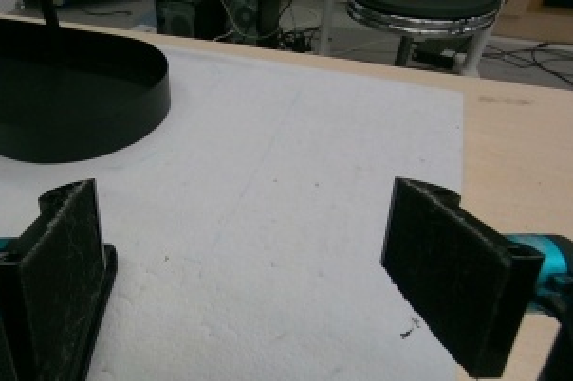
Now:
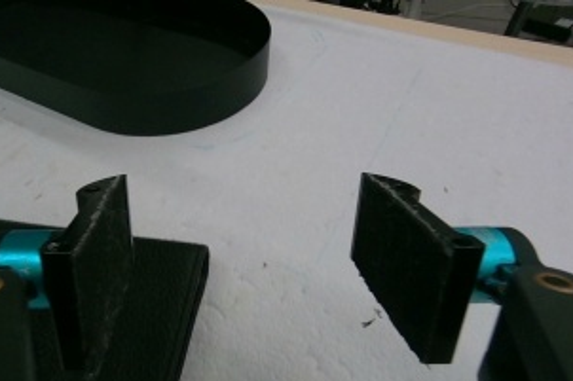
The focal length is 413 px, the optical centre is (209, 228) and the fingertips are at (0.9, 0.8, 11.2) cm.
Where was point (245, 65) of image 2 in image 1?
[147, 95]
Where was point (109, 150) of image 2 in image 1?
[28, 177]
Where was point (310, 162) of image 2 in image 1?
[206, 172]
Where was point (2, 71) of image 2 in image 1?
out of view
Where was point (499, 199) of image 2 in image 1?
[358, 189]
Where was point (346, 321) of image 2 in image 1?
[235, 295]
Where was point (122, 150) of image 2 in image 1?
[40, 176]
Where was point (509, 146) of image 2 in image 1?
[367, 148]
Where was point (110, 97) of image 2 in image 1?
[26, 130]
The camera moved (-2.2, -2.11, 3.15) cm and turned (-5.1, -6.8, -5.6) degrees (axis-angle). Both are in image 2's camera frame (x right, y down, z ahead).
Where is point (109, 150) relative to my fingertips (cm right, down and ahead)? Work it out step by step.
In image 1: (28, 177)
Lens distortion: small
With the camera's turn undone = (28, 177) rotated by (5.1, 6.8, 5.6) degrees = (89, 127)
Parallax in y = 127 - 150 = -23 px
Pixels from centre = 127 - 228 = -101 px
Depth = (focal length * move down - pixels from centre * move ahead) / parallax = (413 * (-2.11) - (-101) * 3.15) / (-23) = (-871.43 - (-318.15)) / (-23) = -553.28 / (-23) = 24.1 cm
Right of the camera = (x - centre x) * depth / focal length = (109 - 209) * 24.1 / 413 = -5.8 cm
Down from the camera = (y - centre y) * depth / focal length = (150 - 228) * 24.1 / 413 = -4.6 cm
Offset = (right, down, depth) - fingertips = (-5.8, -4.6, 24.1) - (0.9, 0.8, 11.2) = (-6.7, -5.4, 12.9) cm
Between the fingers? no
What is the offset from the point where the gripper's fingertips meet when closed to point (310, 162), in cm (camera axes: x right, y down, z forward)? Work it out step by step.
In image 1: (206, 172)
Lens distortion: small
With the camera's turn undone = (206, 172) rotated by (5.1, 6.8, 5.6) degrees = (263, 136)
Parallax in x = 263 - 310 = -47 px
Pixels from centre = 263 - 209 = 54 px
Depth = (focal length * move right - pixels from centre * move ahead) / parallax = (413 * (-2.2) - 54 * 3.15) / (-47) = (-908.6 - 170.1) / (-47) = -1078.7 / (-47) = 23.0 cm
Right of the camera = (x - centre x) * depth / focal length = (310 - 209) * 23.0 / 413 = 5.6 cm
Down from the camera = (y - centre y) * depth / focal length = (162 - 228) * 23.0 / 413 = -3.7 cm
Offset = (right, down, depth) - fingertips = (5.6, -3.7, 23.0) - (0.9, 0.8, 11.2) = (4.7, -4.5, 11.8) cm
Between the fingers? no
